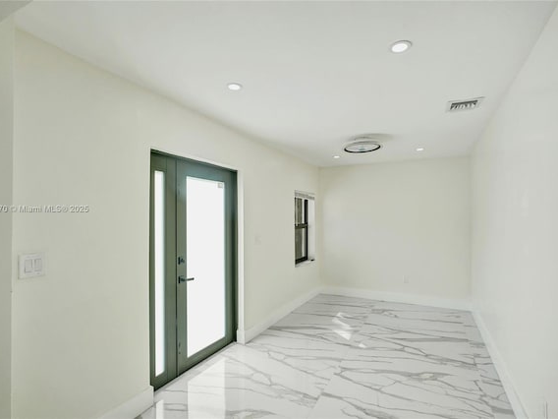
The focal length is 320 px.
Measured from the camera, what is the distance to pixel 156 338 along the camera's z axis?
2625 mm

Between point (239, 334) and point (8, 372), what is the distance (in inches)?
101

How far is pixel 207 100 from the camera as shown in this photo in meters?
2.58

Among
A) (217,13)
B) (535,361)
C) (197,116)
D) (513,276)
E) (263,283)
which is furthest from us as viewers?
(263,283)

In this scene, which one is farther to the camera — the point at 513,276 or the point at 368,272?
the point at 368,272

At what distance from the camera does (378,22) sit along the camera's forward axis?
1.56 meters

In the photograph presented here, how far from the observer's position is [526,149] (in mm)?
1998

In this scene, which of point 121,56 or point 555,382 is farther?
point 121,56

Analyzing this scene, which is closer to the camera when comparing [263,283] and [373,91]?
[373,91]

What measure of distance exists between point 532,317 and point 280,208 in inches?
121

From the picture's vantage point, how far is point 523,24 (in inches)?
63.0

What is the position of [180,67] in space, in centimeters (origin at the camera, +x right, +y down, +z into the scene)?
(-63, -90, 202)

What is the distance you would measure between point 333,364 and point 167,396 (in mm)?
1518

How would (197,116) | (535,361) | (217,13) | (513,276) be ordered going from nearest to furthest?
(217,13) < (535,361) < (513,276) < (197,116)

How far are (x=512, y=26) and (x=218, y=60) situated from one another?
5.17ft

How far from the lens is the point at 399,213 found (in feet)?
17.7

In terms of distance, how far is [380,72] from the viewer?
210 centimetres

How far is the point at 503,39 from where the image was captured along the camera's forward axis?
173cm

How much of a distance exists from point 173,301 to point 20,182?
1.54 meters

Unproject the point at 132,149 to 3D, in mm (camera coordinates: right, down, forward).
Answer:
(-1050, -425, 2269)

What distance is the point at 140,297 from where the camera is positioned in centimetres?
233

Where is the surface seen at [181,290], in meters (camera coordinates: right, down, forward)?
(-0.88, 0.73, 2.87)

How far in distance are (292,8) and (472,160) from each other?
420 centimetres
